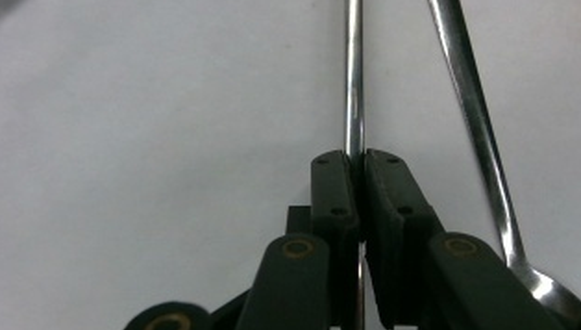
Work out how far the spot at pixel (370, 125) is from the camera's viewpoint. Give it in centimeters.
Roughly 11.4 centimeters

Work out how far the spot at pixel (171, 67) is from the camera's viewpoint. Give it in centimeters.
Roughly 11.7 centimeters

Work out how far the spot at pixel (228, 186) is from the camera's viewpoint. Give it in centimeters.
Roughly 11.9 centimeters

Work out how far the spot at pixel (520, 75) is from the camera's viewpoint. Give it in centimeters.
Roughly 10.8 centimeters

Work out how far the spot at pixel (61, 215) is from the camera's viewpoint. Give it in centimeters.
Roughly 12.4 centimeters

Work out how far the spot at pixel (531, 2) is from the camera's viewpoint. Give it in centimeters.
Roughly 10.6 centimeters

